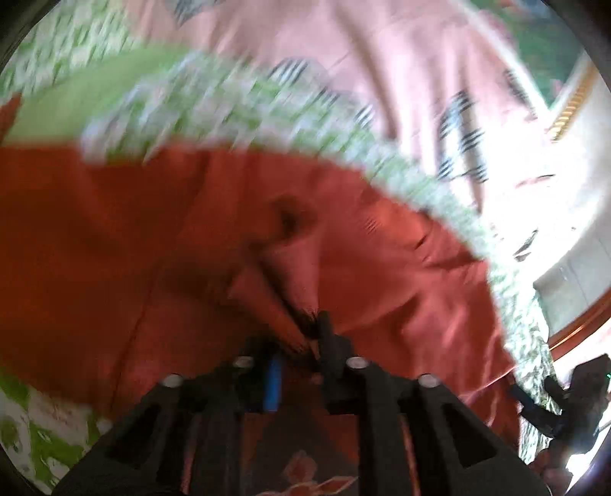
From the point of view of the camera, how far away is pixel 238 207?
0.166 m

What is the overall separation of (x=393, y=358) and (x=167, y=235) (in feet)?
0.606

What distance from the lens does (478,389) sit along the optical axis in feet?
0.610

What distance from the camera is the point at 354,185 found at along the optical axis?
24.8cm

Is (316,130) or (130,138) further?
(316,130)

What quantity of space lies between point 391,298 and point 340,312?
0.204 feet

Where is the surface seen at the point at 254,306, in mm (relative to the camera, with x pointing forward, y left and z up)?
(130, 26, -28)

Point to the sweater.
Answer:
(283, 279)

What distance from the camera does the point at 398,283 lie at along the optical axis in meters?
0.214

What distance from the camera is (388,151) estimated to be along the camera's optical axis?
1.170ft

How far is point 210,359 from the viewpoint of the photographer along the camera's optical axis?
10.4cm

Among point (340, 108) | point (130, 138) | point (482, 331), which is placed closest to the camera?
point (130, 138)

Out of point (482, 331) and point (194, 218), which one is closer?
point (194, 218)

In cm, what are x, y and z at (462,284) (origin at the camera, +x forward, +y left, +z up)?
(28.7, -23.9, -4.1)

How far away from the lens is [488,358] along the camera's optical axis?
0.212 meters

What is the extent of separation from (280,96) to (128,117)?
211mm

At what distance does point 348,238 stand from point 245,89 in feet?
0.820

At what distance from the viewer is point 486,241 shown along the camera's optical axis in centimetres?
41.9
